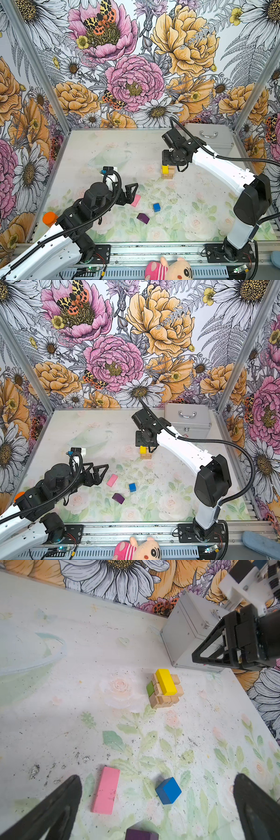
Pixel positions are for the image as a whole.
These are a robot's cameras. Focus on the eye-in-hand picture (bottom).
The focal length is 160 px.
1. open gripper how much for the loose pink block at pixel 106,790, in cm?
3.0 cm
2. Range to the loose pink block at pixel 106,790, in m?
0.249 m
